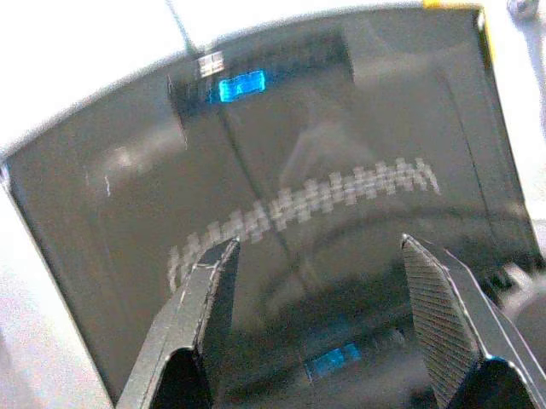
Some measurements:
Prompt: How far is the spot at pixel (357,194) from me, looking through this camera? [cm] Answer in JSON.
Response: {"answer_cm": 31.4}

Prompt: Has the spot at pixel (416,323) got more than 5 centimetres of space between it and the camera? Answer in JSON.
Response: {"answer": true}

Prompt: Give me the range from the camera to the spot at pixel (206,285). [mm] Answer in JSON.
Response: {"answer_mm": 82}

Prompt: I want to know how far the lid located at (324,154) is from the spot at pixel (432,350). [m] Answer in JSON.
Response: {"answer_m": 0.228}

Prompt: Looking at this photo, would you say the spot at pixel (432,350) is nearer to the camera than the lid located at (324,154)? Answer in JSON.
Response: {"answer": true}

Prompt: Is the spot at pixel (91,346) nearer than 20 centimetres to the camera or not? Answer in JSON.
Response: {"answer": false}

